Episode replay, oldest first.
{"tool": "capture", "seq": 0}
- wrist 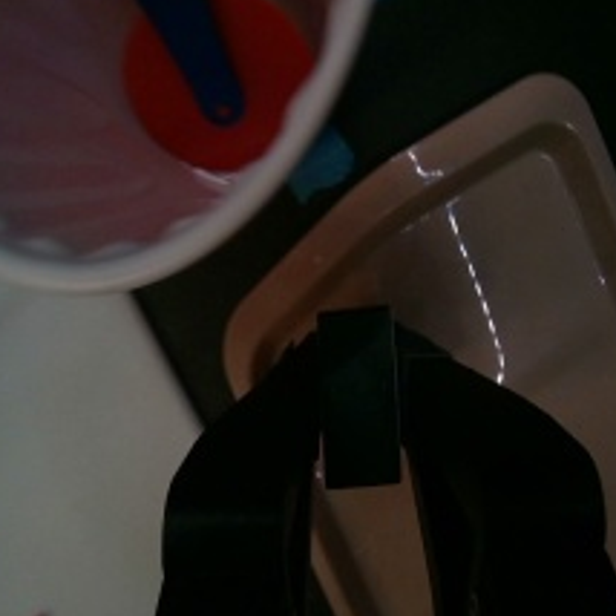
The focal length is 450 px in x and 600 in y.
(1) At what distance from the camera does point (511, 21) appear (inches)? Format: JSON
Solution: {"value_in": 6.1}
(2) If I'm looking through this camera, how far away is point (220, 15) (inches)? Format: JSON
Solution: {"value_in": 5.0}
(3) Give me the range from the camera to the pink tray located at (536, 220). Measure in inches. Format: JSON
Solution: {"value_in": 6.3}
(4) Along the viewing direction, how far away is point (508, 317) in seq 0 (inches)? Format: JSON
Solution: {"value_in": 6.4}
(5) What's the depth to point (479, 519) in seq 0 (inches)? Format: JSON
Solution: {"value_in": 2.9}
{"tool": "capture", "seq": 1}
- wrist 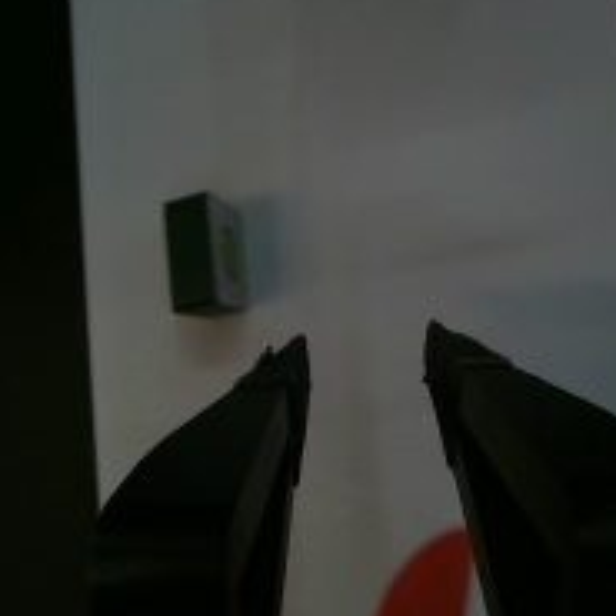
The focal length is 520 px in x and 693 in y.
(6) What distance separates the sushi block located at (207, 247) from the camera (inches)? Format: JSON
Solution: {"value_in": 8.6}
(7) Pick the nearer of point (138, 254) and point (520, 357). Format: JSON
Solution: {"value": "point (520, 357)"}
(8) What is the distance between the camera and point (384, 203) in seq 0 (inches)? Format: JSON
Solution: {"value_in": 6.1}
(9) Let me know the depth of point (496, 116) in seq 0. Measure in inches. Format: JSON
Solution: {"value_in": 5.8}
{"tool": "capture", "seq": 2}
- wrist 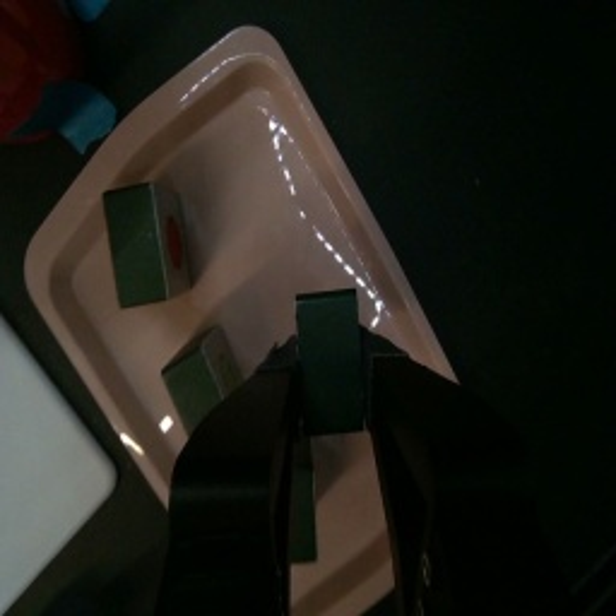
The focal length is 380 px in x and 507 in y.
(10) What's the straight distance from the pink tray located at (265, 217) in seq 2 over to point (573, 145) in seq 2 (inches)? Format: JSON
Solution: {"value_in": 6.3}
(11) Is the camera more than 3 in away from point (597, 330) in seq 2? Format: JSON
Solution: {"value": true}
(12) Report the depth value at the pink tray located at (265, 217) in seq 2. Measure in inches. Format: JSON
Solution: {"value_in": 7.3}
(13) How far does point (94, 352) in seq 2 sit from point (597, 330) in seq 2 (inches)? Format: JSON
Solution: {"value_in": 10.3}
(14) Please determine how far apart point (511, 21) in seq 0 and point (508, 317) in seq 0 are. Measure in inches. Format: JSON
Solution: {"value_in": 3.1}
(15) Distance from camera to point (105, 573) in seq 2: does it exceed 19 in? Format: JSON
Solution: {"value": false}
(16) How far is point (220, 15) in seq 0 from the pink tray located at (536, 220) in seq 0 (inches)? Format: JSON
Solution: {"value_in": 4.7}
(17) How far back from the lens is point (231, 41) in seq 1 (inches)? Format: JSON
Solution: {"value_in": 10.2}
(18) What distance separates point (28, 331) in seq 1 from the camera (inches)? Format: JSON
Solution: {"value_in": 10.9}
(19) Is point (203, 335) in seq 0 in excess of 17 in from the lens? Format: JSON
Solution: {"value": false}
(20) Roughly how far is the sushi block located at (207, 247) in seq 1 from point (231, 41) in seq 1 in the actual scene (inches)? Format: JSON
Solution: {"value_in": 3.6}
